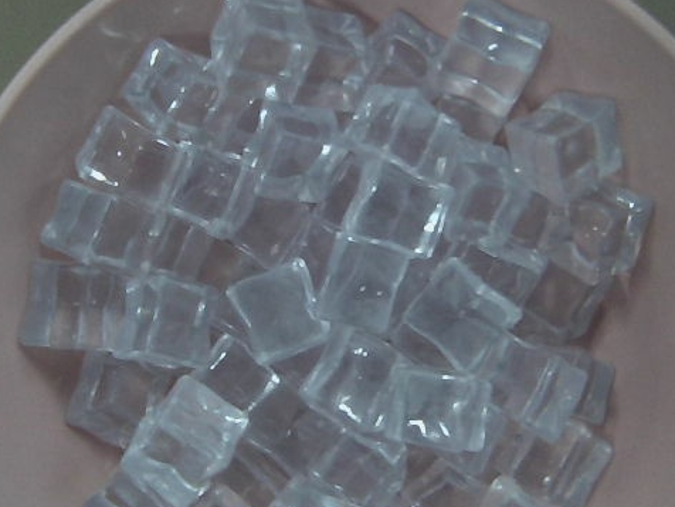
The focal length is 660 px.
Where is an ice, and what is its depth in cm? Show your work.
Pixel: (274, 300)
Opposite edges: (263, 273), (294, 352)
Size in pixels = √((294 - 263)² + (352 - 273)²) = 85 px
Physical size ≈ 2.4 cm
Distance from the camera = focal length × physical size / size in pixels = 660 × 2.4 / 85 = 18.6 cm
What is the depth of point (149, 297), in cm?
18.3
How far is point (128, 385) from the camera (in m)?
0.184
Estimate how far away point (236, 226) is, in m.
0.187
